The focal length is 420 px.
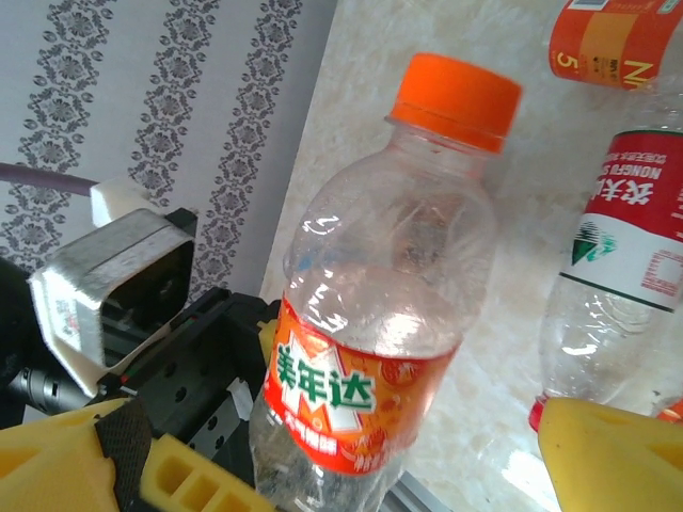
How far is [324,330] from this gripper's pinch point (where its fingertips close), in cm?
3.2

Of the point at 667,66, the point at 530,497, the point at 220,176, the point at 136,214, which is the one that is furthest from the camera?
the point at 220,176

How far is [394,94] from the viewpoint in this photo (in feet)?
1.720

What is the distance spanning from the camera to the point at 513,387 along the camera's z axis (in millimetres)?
329

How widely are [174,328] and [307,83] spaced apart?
67.6 cm

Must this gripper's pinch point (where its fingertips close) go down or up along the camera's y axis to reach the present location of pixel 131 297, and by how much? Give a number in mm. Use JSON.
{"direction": "up", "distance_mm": 23}

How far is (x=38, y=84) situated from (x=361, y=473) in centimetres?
67.0

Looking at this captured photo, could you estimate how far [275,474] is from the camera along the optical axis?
14.3cm

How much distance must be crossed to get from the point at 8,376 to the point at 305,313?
0.166 m

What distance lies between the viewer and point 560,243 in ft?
1.051

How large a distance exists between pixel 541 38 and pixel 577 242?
8.60 inches

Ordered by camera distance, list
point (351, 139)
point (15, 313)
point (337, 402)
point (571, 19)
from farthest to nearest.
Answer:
point (351, 139) → point (571, 19) → point (15, 313) → point (337, 402)

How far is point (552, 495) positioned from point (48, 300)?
327 millimetres

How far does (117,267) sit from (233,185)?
0.630 metres

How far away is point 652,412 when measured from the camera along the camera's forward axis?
255mm

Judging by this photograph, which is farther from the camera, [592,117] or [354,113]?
[354,113]

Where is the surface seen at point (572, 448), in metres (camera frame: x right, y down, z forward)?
(0.045, 0.037, 0.082)

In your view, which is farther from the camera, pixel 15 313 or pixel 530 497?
pixel 530 497

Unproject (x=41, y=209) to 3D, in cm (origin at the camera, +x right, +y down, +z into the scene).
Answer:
(-42.6, -7.2, 58.8)

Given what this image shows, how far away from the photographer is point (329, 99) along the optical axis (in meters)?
0.658

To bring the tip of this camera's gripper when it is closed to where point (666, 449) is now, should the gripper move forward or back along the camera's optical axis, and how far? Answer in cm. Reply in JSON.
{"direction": "back", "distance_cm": 2.3}

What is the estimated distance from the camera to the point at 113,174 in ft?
2.066

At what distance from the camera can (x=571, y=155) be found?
326mm

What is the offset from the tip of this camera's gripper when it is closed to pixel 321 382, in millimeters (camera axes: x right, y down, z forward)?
(-6, 0, 30)

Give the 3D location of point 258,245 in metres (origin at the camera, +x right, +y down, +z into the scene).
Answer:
(-0.154, -0.027, 0.780)

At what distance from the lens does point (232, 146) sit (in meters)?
0.718

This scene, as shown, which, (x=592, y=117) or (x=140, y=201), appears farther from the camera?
(x=592, y=117)
